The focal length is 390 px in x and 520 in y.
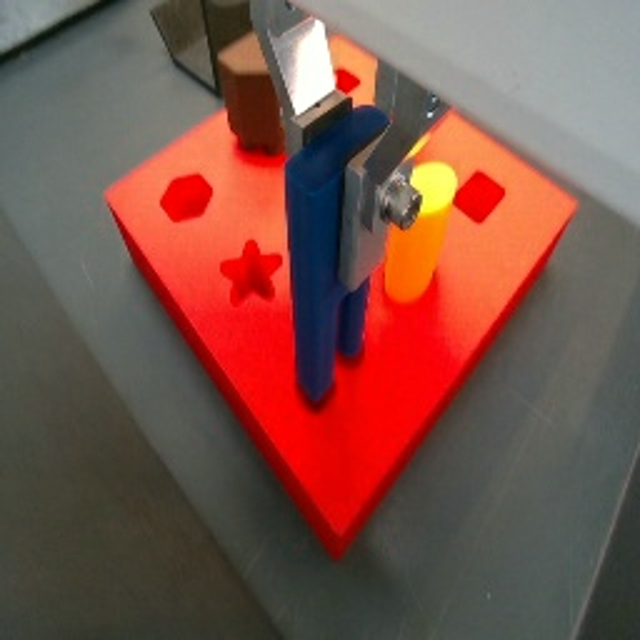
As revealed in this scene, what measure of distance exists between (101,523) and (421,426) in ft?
0.514

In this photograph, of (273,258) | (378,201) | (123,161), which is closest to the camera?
(378,201)

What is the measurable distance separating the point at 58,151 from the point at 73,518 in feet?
0.991

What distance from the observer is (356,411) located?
19.7 centimetres

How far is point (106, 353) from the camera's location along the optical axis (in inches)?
10.68

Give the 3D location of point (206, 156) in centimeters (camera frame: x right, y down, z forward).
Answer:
(-7.7, -9.1, 28.4)

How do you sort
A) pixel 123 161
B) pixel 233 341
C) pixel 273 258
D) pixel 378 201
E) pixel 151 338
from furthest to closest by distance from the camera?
pixel 123 161
pixel 151 338
pixel 273 258
pixel 233 341
pixel 378 201

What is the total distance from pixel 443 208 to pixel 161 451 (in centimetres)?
19.3

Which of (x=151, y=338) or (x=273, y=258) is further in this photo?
(x=151, y=338)

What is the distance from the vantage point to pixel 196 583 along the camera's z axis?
18.8 centimetres

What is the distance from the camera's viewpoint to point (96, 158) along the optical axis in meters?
0.363

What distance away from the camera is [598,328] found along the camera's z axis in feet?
0.901

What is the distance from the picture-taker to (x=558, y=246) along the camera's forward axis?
1.011ft

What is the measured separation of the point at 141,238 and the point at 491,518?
0.809 ft

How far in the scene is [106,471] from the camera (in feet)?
0.667

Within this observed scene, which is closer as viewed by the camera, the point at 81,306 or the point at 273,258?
the point at 273,258

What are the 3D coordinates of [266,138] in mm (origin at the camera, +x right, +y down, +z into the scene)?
(-32, -96, 270)

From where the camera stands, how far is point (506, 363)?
0.863ft

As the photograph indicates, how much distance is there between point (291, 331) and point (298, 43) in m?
0.120

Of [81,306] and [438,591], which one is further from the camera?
[81,306]

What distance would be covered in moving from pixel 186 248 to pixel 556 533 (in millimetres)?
250

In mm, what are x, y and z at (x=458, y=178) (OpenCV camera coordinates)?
(102, -75, 271)

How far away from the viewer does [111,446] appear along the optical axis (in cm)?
21.7
